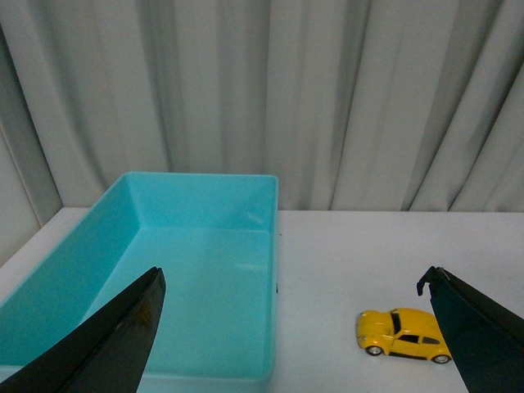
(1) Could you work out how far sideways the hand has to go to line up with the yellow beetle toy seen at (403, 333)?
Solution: Right 13.7 cm
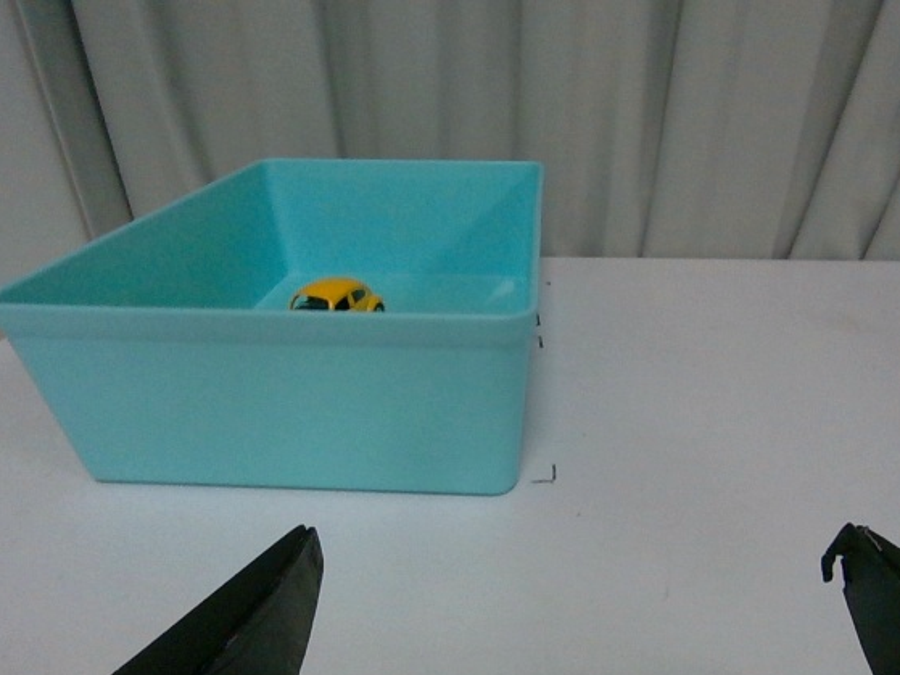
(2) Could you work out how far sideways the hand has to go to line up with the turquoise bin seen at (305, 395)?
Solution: Left 10.5 cm
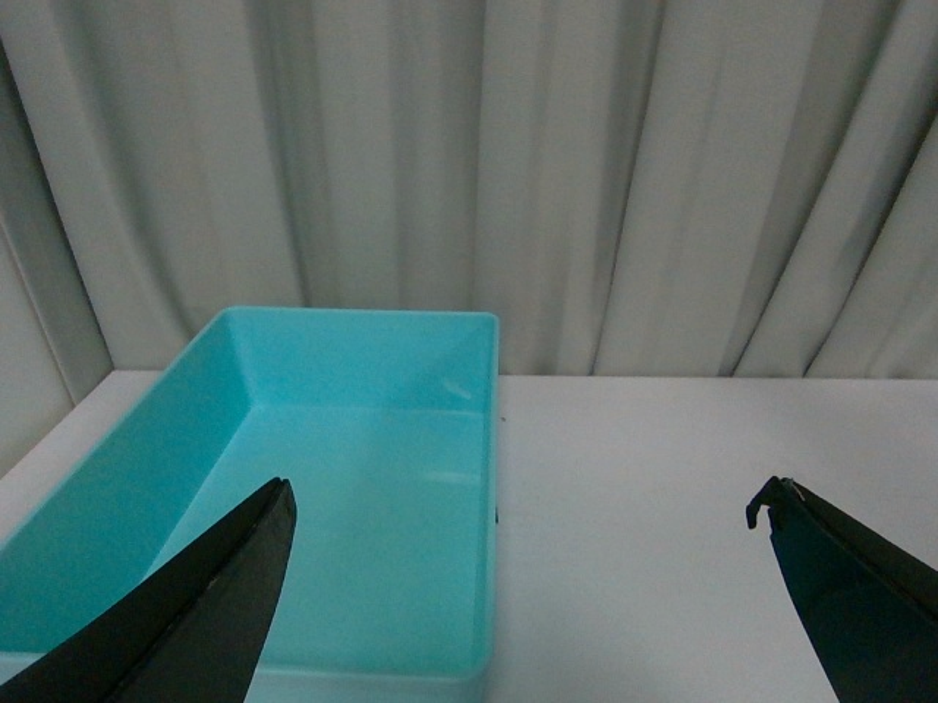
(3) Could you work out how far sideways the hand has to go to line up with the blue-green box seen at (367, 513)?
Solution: Left 8.4 cm
